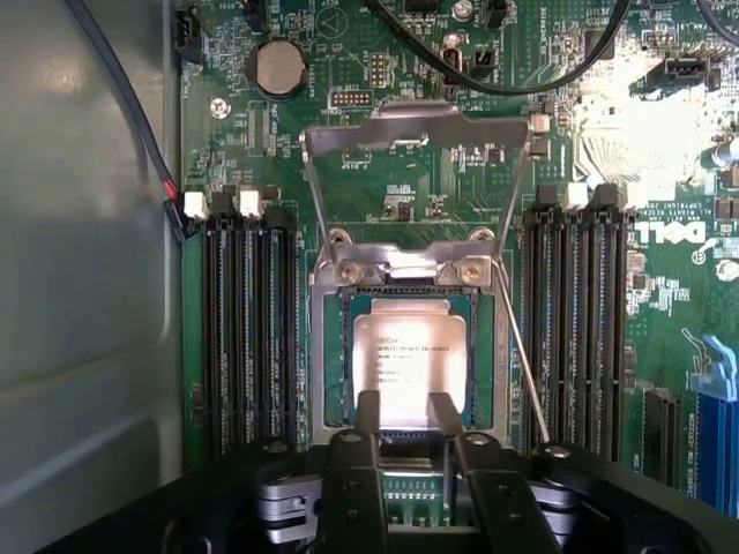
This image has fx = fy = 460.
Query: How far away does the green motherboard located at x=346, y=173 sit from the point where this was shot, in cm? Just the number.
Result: 17.9
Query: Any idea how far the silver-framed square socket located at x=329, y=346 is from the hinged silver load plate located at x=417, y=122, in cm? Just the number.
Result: 9.7
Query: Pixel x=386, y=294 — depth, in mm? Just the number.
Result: 175
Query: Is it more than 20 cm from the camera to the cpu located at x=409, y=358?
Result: no
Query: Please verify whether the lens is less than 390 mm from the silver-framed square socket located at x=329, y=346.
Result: yes
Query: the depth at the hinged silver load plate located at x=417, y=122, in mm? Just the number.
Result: 114
